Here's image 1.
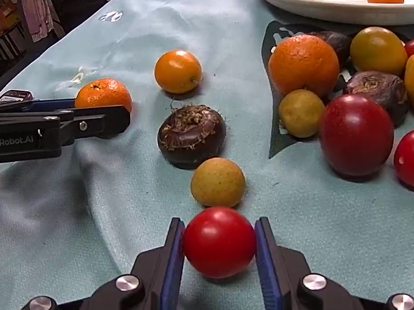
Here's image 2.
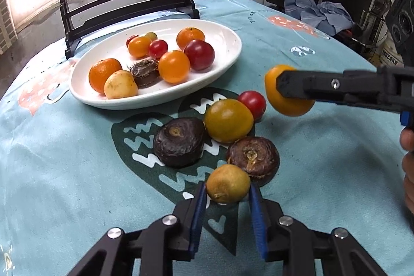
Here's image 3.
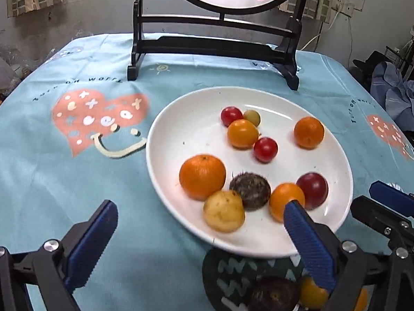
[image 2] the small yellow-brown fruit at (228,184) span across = 27 millimeters
